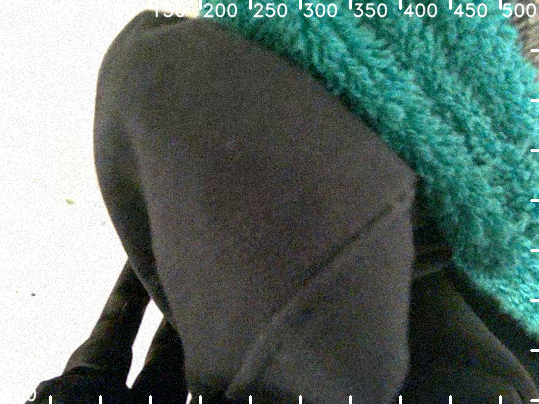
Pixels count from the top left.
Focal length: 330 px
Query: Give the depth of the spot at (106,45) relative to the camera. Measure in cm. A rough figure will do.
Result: 45
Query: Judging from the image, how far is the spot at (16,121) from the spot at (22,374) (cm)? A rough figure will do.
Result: 36
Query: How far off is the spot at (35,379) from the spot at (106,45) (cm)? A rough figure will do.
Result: 49
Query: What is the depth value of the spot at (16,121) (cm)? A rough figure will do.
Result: 44
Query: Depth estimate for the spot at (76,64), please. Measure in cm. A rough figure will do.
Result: 45
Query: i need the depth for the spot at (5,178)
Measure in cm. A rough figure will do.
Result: 44
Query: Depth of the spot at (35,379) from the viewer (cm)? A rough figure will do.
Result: 48
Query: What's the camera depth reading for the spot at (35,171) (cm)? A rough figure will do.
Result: 45
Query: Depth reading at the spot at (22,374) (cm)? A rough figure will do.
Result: 48
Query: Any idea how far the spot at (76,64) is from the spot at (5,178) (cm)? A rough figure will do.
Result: 18
